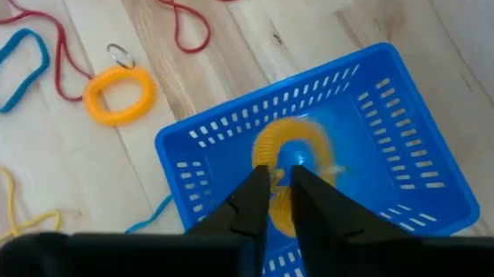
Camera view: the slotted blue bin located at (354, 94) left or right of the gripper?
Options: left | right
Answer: right
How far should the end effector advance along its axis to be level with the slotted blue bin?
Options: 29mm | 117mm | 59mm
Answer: 117mm
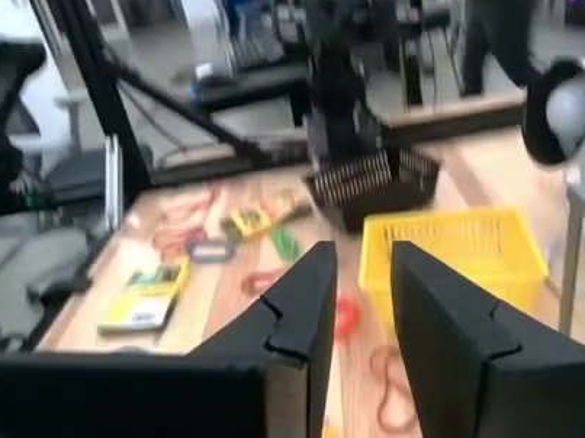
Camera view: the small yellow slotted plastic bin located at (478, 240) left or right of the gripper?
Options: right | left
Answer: right
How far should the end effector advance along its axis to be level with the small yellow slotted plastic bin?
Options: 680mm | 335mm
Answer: 335mm
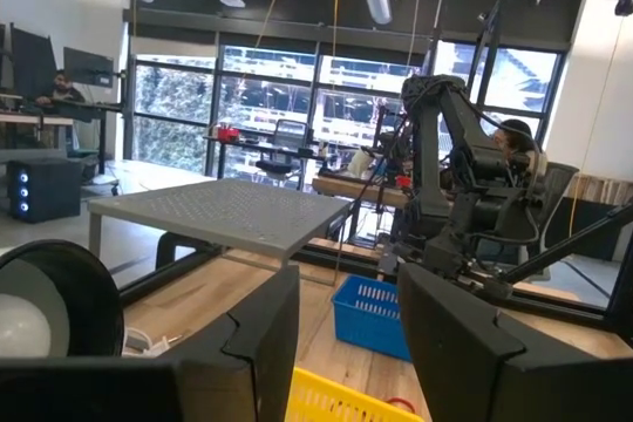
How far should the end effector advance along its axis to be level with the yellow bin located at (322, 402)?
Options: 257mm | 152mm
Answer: 152mm
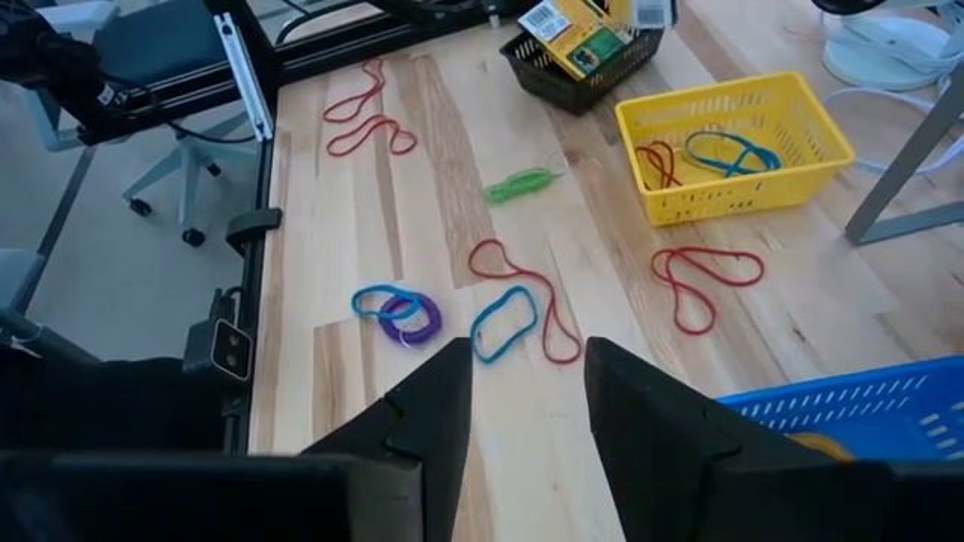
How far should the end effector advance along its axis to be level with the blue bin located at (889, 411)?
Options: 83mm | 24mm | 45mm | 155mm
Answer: 155mm
